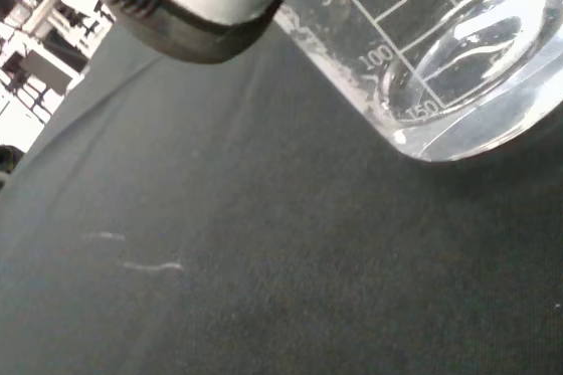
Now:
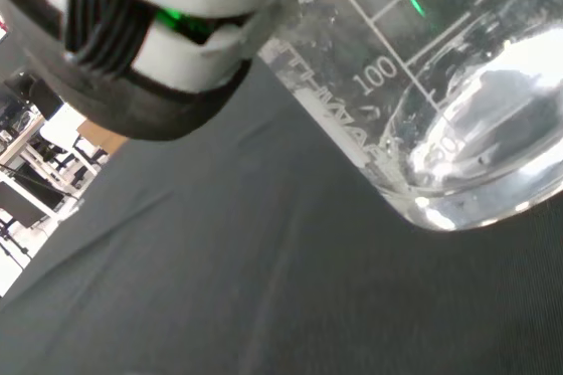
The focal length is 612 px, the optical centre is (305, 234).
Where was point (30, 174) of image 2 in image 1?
[58, 41]
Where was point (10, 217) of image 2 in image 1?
[44, 86]
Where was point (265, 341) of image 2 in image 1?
[209, 202]
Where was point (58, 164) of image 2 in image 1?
[86, 29]
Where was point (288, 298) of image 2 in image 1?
[233, 161]
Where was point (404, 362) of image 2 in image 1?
[307, 218]
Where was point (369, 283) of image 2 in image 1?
[297, 146]
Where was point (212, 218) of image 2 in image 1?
[187, 84]
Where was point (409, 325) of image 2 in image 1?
[318, 184]
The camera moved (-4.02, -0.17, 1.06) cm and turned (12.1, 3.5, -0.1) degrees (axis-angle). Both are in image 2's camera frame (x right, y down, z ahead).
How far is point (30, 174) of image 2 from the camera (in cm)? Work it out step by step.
Same point in image 1: (58, 41)
Lens distortion: small
Without the rotation = (58, 41) rotated by (-12.1, -3.5, 0.1) degrees = (25, 173)
Parallax in x = 25 - 30 = -5 px, too small to triangulate
Depth ≈ 547.3 cm
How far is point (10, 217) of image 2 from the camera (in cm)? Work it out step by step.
Same point in image 1: (44, 86)
Lens distortion: small
Without the rotation = (44, 86) rotated by (-12.1, -3.5, 0.1) degrees = (7, 215)
Parallax in x = 7 - 10 = -3 px, too small to triangulate
Depth ≈ 522.6 cm
